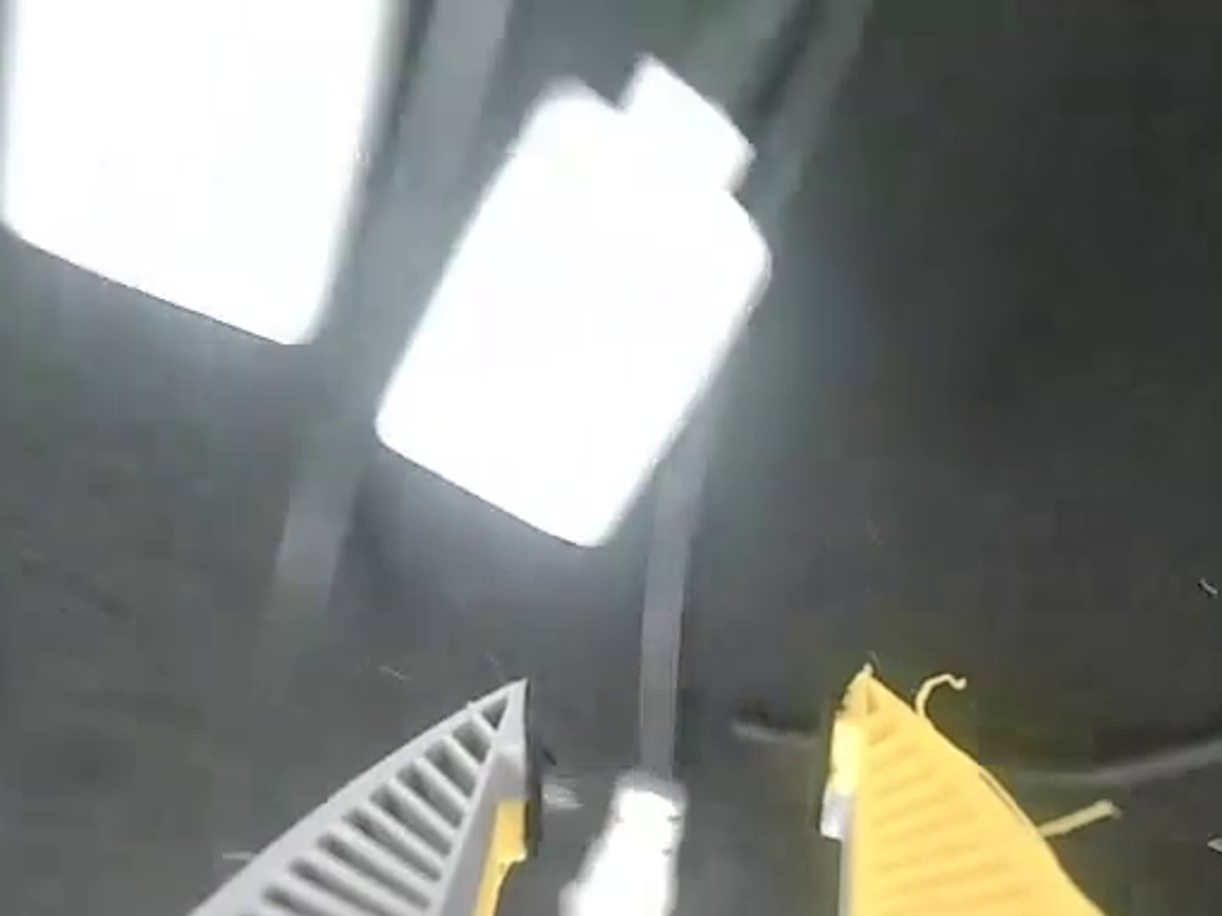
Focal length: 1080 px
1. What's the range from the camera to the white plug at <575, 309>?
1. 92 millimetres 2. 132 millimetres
2
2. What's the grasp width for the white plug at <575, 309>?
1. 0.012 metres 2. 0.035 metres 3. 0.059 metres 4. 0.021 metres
2
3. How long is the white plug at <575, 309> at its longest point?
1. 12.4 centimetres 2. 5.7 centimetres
2
